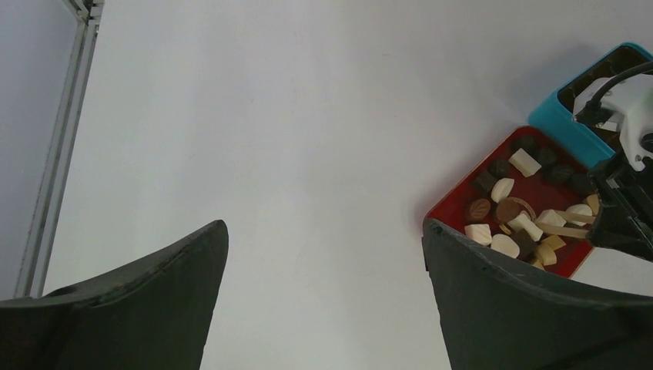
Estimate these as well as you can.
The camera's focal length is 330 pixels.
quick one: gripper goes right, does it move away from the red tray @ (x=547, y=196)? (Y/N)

N.

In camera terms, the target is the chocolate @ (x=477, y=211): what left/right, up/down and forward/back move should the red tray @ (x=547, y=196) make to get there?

Left 10.9cm, down 1.7cm, back 2.8cm.

